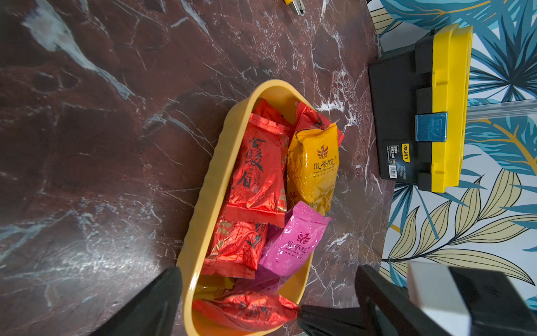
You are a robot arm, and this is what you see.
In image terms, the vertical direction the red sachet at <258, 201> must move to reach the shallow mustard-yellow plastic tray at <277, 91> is up.
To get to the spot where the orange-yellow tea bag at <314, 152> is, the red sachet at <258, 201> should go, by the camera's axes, 2.1 inches to the right, 1.6 inches up and 0.9 inches forward.
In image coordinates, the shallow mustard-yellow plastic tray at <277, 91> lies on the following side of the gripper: right.
